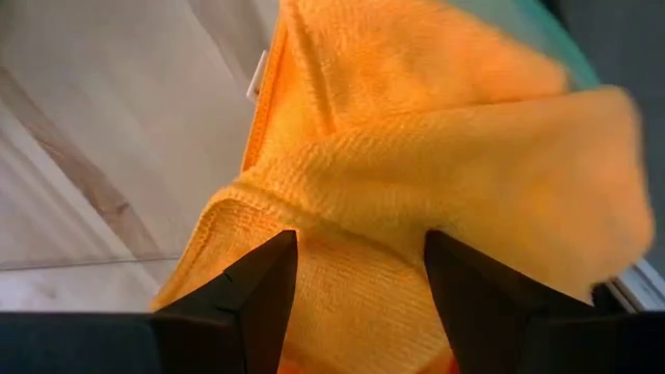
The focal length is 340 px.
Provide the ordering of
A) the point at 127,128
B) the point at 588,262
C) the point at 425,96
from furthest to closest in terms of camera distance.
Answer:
the point at 127,128 > the point at 588,262 > the point at 425,96

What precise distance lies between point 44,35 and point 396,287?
0.587 feet

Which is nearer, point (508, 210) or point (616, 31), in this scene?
point (508, 210)

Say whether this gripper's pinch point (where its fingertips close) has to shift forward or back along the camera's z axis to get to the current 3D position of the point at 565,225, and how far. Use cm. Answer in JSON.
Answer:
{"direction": "forward", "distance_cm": 2.4}

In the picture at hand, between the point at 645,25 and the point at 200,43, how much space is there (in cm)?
22.4

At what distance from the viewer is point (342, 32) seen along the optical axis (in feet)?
0.38

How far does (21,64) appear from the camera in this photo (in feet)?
0.48

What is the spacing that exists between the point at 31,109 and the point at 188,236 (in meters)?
0.09

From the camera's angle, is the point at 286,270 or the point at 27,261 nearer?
the point at 286,270

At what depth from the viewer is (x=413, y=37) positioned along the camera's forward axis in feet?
0.38

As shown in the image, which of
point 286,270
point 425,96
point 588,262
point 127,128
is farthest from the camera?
point 127,128

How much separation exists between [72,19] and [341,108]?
0.420 ft

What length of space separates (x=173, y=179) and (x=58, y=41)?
0.246ft

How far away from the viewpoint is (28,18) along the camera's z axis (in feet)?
0.46

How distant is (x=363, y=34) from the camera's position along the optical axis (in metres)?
0.11

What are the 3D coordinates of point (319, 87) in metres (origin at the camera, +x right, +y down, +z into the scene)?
(-0.005, -0.034, 0.113)

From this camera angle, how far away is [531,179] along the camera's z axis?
124 mm

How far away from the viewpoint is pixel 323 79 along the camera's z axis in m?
0.11

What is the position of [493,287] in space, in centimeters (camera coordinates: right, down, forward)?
(3.3, 2.0, 6.9)

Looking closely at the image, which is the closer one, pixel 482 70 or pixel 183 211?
pixel 482 70

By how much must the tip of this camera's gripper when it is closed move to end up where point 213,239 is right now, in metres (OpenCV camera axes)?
(-0.051, -0.003, 0.003)

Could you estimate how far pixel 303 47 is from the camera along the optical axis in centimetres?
11.5

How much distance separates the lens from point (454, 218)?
112 mm

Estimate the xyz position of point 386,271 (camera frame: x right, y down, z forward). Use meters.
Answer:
(0.017, 0.027, 0.111)

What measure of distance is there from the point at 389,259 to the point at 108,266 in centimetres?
15.7

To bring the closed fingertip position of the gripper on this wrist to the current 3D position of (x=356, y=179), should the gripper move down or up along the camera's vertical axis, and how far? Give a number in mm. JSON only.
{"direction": "up", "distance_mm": 22}

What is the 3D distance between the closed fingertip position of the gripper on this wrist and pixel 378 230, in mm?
9
